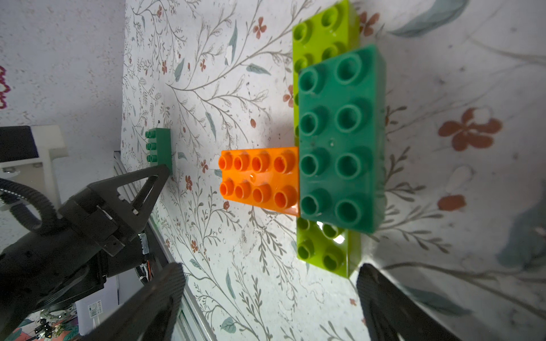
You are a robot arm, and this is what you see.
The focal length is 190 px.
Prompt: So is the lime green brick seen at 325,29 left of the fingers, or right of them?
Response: Right.

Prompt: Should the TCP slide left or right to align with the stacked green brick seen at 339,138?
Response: Right.

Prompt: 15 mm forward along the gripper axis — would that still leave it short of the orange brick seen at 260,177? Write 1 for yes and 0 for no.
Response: 1

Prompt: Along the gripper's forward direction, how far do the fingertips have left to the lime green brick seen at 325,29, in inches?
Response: 1.9 in.

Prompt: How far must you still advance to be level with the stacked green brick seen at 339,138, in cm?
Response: 1.0 cm.

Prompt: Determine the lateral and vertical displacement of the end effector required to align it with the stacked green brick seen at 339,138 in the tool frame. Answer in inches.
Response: Right 1.0 in / up 2.5 in.

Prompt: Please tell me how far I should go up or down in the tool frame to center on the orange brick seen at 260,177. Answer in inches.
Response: Up 1.4 in.

